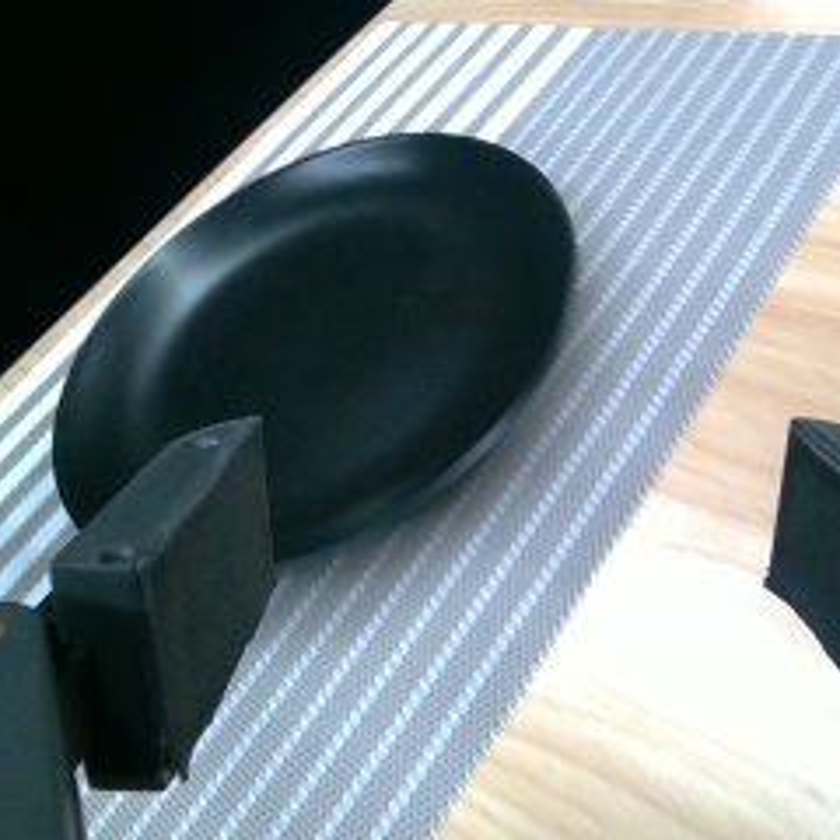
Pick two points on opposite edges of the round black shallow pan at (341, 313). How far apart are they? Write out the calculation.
True span ~ 20.4 cm
Opposite edges: (56, 485), (569, 228)
Span in pixels = sqrt((569 - 56)**2 + (485 - 228)**2) = 574 px
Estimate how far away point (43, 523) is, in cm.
30.5
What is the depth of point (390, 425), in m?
0.27
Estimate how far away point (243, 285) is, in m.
0.34
